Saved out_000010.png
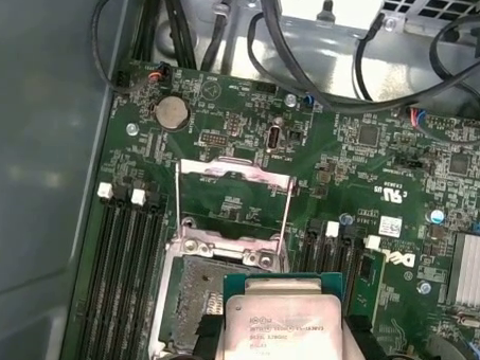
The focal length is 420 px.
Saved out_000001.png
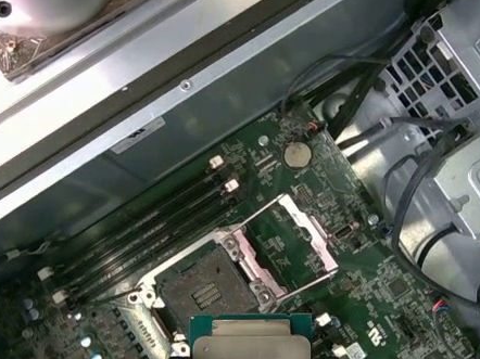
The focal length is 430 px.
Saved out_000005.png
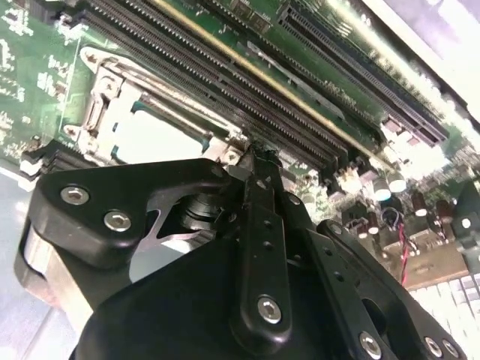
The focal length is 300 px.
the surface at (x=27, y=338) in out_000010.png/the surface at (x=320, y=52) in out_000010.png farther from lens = The surface at (x=320, y=52) in out_000010.png.
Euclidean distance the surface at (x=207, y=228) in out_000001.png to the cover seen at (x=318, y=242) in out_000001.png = 8.8 centimeters.
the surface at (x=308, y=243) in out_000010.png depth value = 25.5 centimeters.
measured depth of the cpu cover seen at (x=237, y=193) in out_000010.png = 26.2 centimeters.
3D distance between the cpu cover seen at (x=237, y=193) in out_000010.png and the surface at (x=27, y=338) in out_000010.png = 13.9 centimeters.
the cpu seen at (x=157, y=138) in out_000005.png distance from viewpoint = 15.6 centimeters.
